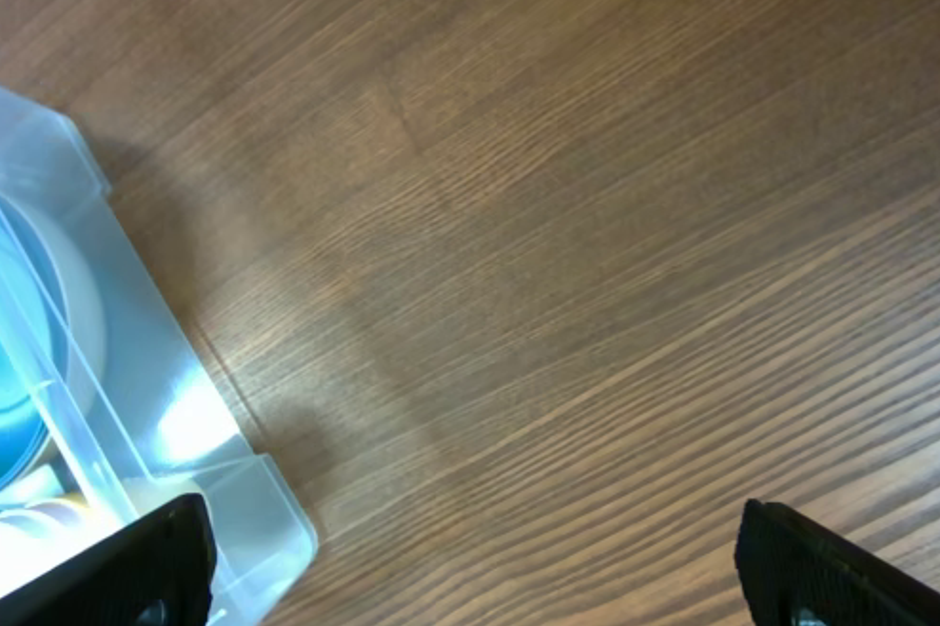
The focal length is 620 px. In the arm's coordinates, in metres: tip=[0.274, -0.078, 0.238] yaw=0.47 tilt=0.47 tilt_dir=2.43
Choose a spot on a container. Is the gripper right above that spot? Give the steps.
Container: pixel (143, 442)
Going straight down, the gripper lands at: (577, 365)
Error right in the image: about -0.201 m
Error up in the image: about -0.035 m
Image right, in the arm's axes = (cos(yaw), sin(yaw)) = (cos(0.47), sin(0.47)) = (0.892, 0.453)
Image up, in the arm's axes = (-sin(yaw), cos(yaw)) = (-0.453, 0.892)
Move = error right * image right + error up * image up = -0.201 * (0.892, 0.453) + (-0.035) * (-0.453, 0.892) = (-0.163, -0.122) m
Goal = tip + move = (0.274, -0.078) + (-0.163, -0.122) = (0.111, -0.200) m
Length of the move = sqrt((-0.163)^2 + (-0.122)^2) = 0.204 m
Lined up (within 0.02 m)? 0.204 >= 0.02, so no
